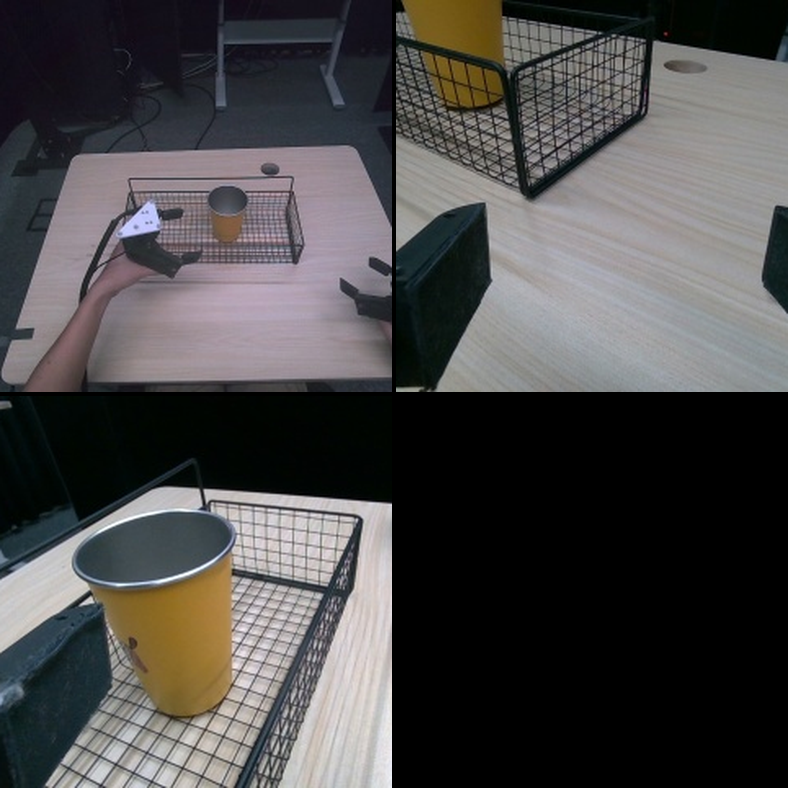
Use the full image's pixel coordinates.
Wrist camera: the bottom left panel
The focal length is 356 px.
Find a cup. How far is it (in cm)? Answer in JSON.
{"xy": [166, 617], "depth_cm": 17.0}
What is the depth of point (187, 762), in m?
0.209
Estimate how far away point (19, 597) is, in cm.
37.1
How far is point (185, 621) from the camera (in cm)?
17.6
